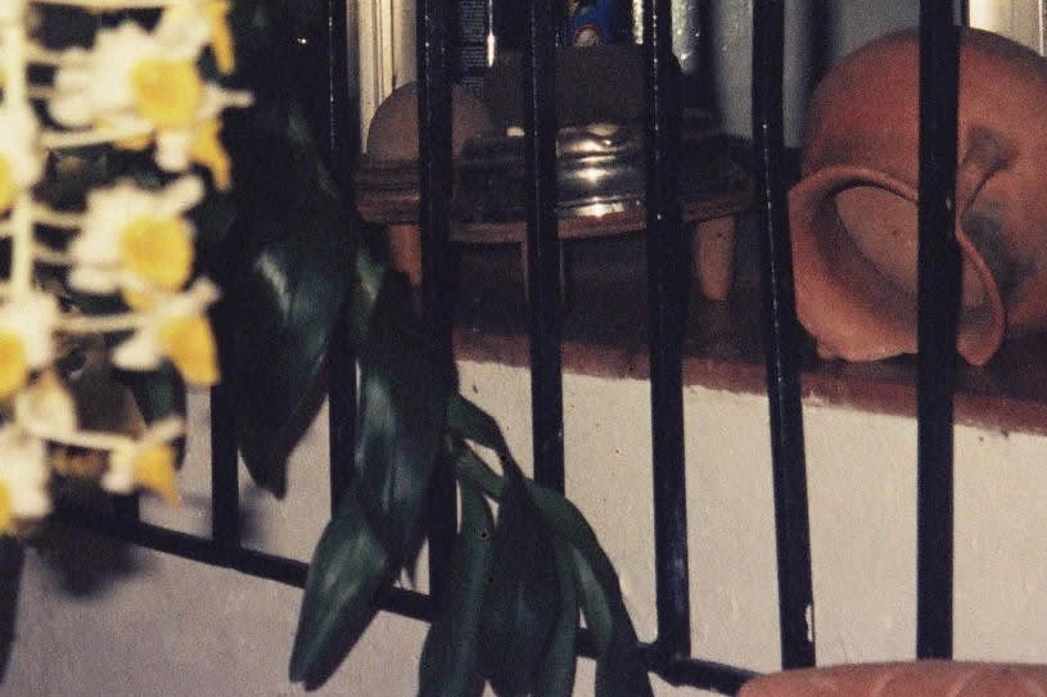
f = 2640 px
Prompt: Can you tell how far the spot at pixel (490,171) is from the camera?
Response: Somewhere near 163 centimeters.

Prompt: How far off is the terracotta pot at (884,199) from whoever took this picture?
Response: That's 148 centimeters.

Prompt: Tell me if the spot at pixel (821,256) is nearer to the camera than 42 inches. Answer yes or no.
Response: no

